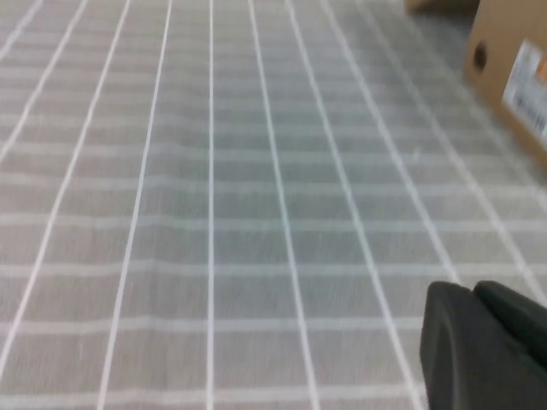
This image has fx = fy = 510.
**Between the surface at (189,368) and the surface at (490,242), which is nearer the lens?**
The surface at (189,368).

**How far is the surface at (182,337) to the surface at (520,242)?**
8.1 inches.

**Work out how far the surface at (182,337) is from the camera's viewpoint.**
9.6 inches.

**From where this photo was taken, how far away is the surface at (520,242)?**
12.3 inches.

